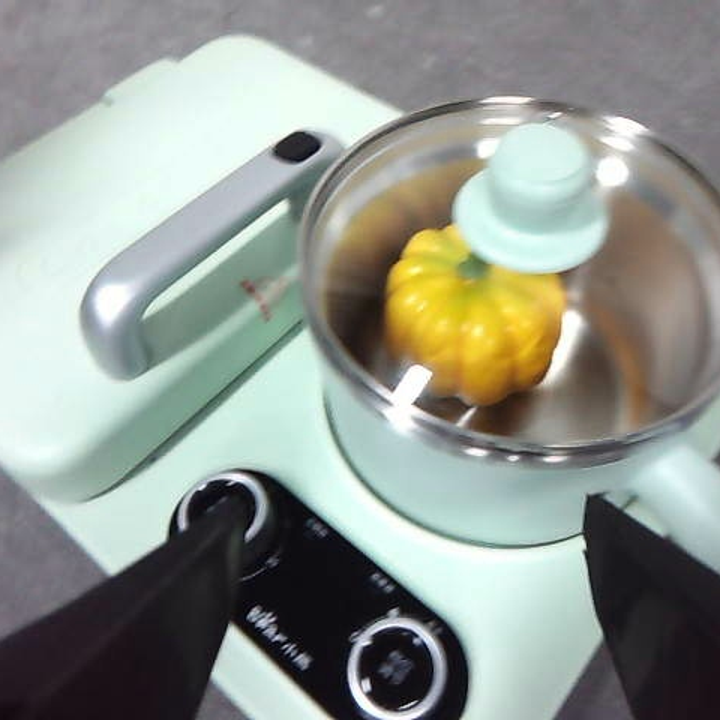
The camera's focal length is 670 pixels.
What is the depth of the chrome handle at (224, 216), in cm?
28.1
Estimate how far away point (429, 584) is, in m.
0.261
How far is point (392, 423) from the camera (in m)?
0.208
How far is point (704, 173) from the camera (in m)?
0.250
